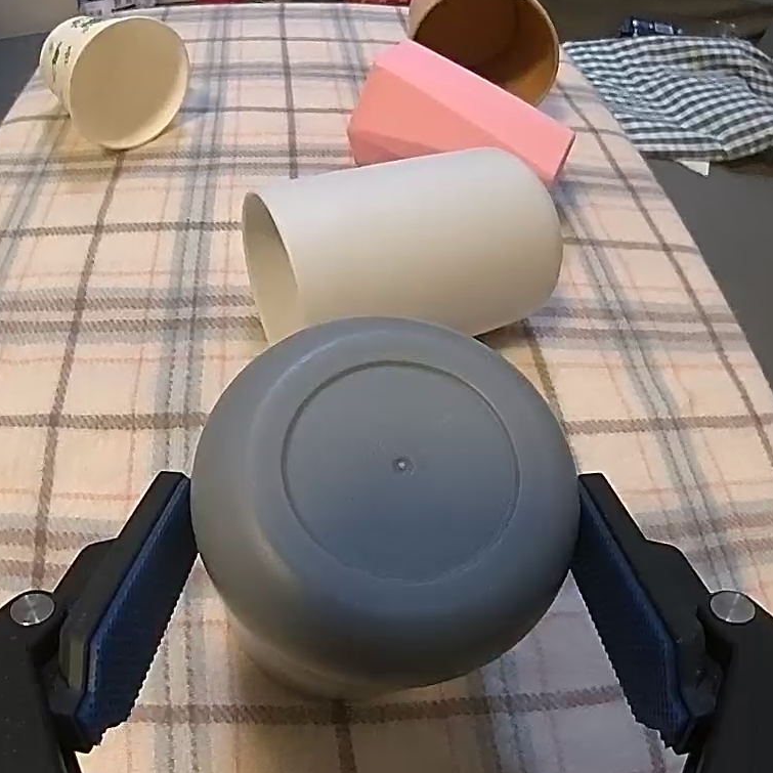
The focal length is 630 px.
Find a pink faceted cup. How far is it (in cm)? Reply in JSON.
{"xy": [455, 117], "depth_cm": 26.7}
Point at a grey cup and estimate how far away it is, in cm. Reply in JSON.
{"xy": [388, 499], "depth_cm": 9.5}
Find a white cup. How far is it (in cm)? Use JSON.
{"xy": [402, 244], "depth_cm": 19.2}
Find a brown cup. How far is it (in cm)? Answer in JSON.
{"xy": [485, 28], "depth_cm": 36.1}
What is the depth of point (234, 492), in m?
0.093
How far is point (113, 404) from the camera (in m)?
0.215
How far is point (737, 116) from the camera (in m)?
0.755
